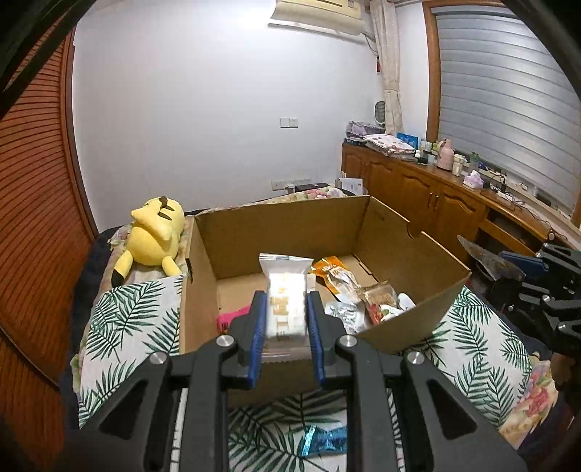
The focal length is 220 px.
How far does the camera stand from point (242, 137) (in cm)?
176.1

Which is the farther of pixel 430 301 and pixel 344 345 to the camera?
pixel 430 301

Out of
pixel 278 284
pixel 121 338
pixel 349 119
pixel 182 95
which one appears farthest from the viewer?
pixel 349 119

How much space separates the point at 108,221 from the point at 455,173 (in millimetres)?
2972

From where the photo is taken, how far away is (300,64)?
154.4 cm

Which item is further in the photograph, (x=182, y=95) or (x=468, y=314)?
(x=182, y=95)

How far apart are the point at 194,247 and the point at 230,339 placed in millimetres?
206

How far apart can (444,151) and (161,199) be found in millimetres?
1853

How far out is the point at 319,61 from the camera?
1.57 metres

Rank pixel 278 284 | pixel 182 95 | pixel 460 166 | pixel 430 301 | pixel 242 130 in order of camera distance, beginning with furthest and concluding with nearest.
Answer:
pixel 242 130 → pixel 182 95 → pixel 460 166 → pixel 430 301 → pixel 278 284

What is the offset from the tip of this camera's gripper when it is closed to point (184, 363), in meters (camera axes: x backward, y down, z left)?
(0.063, 0.011, 0.039)

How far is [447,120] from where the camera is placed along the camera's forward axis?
1.33 meters

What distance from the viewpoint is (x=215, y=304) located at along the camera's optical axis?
0.30m

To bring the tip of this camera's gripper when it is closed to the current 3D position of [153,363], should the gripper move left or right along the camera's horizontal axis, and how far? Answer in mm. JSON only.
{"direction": "left", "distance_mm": 47}

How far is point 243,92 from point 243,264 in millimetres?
1765

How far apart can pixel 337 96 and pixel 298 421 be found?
2357mm

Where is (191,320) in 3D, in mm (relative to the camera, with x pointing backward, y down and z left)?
(-171, 68, 84)

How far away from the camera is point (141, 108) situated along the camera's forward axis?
4.150 feet

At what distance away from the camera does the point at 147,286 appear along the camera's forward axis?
1.119 ft

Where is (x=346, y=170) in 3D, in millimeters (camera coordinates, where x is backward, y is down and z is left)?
(-2202, -738, -602)

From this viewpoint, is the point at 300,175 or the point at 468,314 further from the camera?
the point at 300,175

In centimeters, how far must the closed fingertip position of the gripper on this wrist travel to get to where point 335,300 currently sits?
22.4

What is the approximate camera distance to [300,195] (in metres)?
1.36

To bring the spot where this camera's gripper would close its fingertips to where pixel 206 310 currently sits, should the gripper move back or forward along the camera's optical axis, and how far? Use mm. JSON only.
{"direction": "forward", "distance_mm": 104}

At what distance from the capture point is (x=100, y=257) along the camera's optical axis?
71.8 cm

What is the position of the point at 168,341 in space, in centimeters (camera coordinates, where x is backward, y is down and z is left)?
(-25.7, 14.1, 16.9)

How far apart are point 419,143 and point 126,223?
2801 mm
